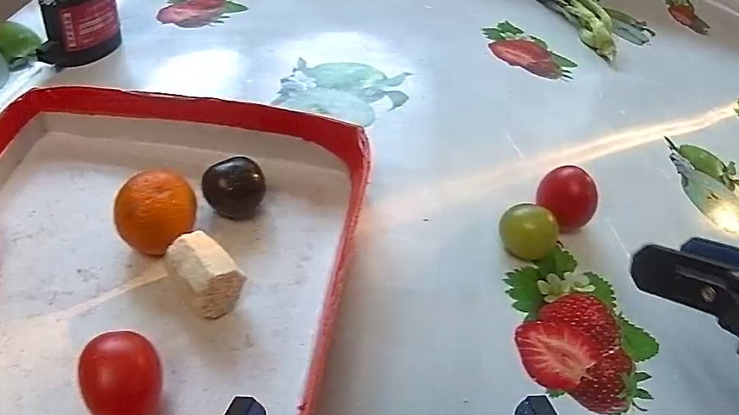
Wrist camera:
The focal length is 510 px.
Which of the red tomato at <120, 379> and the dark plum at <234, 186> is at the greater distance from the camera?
the dark plum
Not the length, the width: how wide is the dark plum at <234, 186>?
about 1.1 inches
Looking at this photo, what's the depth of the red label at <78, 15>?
about 10.5 inches
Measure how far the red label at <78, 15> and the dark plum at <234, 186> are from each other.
about 8.1 inches
